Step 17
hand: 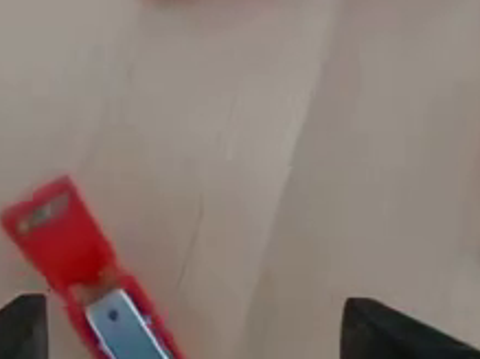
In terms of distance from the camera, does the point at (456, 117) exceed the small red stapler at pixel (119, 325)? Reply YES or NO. YES.
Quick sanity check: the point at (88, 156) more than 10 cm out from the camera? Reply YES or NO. YES.
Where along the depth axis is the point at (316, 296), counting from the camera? 17.4 cm.
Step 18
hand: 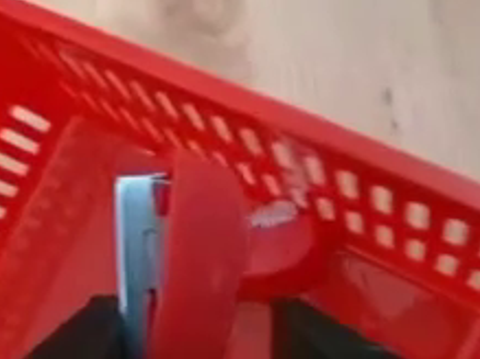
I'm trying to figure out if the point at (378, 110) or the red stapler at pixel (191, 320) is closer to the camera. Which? The red stapler at pixel (191, 320).
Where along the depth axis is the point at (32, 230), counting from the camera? 20.2 cm.
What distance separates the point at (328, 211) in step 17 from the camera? 17.4 cm.
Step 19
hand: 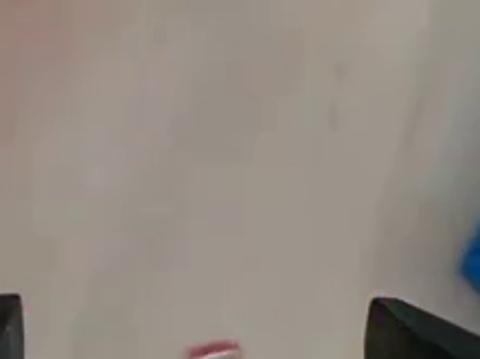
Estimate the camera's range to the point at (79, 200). 20.2 cm.
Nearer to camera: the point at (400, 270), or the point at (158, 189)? The point at (158, 189).
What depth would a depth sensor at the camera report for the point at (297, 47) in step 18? 19.5 cm.
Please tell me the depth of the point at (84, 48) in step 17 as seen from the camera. 16.0 cm.
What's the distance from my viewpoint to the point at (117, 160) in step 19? 20.7 cm.
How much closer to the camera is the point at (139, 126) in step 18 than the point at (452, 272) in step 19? 7.6 cm.
